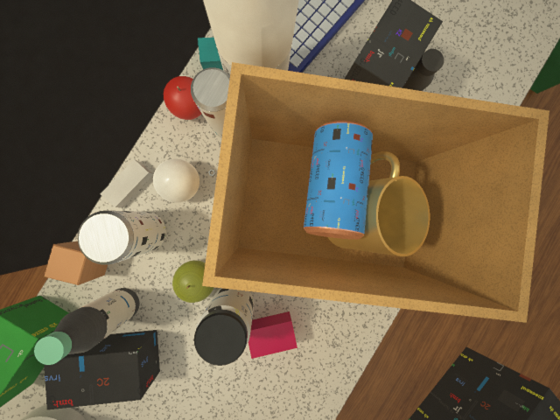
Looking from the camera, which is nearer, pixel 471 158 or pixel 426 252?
pixel 471 158

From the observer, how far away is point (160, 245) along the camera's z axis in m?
0.46

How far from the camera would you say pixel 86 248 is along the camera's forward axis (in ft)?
1.11

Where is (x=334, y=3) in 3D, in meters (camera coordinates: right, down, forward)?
(0.090, -0.341, 0.465)

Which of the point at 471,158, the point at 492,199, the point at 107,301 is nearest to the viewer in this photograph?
the point at 492,199

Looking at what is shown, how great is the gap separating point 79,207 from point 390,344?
1404 millimetres

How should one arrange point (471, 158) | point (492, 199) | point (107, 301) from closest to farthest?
point (492, 199), point (471, 158), point (107, 301)

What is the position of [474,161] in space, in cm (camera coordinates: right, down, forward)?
(23.7, -5.9, 34.3)

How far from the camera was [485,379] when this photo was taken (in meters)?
0.30

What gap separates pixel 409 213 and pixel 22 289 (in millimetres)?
1556

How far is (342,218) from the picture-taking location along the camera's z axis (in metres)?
0.28

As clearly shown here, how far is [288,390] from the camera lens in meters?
0.47

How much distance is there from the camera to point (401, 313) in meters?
1.29

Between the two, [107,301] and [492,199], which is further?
[107,301]

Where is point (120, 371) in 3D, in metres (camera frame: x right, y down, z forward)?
(-0.218, 0.221, 0.386)

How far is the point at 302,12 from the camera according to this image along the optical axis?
1.524 ft

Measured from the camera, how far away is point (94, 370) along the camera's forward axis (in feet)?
1.26

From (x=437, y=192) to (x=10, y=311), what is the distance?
62.3 centimetres

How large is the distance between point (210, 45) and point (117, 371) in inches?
19.28

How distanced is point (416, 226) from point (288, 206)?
199 mm

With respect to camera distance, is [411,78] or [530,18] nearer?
[411,78]

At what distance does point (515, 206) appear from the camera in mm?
279

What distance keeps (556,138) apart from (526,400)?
1614mm
